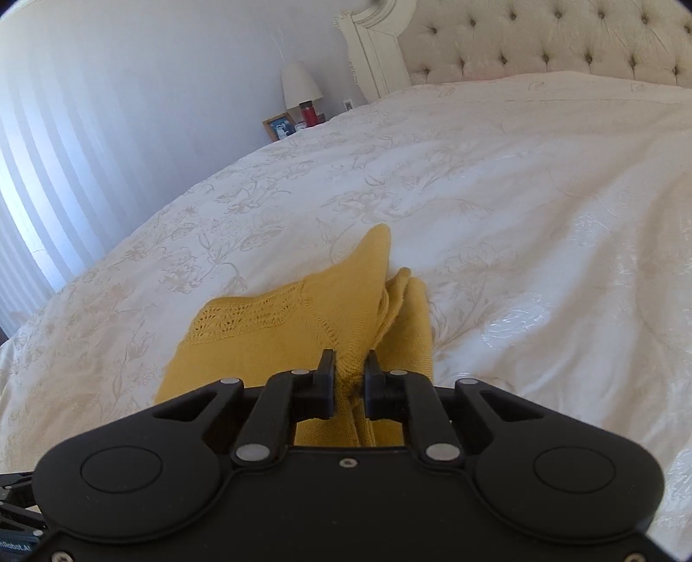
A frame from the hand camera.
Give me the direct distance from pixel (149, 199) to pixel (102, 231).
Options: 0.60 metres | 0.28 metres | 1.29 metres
0.28 metres
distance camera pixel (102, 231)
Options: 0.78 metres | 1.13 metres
1.13 metres
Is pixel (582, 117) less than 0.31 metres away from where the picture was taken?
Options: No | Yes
No
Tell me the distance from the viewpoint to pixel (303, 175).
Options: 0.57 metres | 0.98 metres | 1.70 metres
0.57 metres
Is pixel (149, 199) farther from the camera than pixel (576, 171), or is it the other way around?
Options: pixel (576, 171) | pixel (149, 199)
pixel (149, 199)
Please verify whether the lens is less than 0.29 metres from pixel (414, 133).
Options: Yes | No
No
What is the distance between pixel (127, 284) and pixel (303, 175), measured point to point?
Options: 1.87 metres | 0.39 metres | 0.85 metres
0.39 metres
